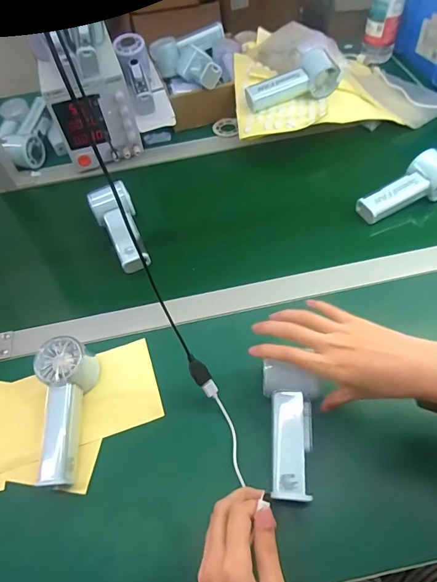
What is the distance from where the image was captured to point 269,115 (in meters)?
0.67

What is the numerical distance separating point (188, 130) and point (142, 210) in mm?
187

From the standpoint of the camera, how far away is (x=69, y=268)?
94.1 centimetres

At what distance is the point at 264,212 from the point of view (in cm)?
87.4

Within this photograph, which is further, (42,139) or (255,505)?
(42,139)

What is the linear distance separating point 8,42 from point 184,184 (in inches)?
16.07

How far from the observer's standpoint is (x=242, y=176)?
840mm

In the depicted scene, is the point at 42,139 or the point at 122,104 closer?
the point at 122,104

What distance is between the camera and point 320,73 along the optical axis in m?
0.65

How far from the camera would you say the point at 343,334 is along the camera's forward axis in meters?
0.37

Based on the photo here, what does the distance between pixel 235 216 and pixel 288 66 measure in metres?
0.31

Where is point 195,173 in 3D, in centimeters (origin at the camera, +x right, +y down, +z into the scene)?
(-4.9, -24.8, 82.6)

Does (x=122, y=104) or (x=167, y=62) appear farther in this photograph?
(x=167, y=62)

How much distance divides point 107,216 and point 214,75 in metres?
0.32

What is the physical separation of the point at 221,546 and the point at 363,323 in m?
0.23

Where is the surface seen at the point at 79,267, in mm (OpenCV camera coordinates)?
(-340, -56, 953)

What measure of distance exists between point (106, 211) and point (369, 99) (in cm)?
51.4

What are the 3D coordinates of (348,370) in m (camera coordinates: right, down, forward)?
(0.119, 0.073, 0.357)

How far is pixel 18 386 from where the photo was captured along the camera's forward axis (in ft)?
1.54

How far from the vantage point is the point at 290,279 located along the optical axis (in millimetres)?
530

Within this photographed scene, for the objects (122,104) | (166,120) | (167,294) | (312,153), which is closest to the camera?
(122,104)

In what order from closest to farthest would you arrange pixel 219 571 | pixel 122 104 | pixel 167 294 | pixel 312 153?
pixel 219 571, pixel 122 104, pixel 312 153, pixel 167 294

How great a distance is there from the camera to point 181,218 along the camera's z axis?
0.86 metres
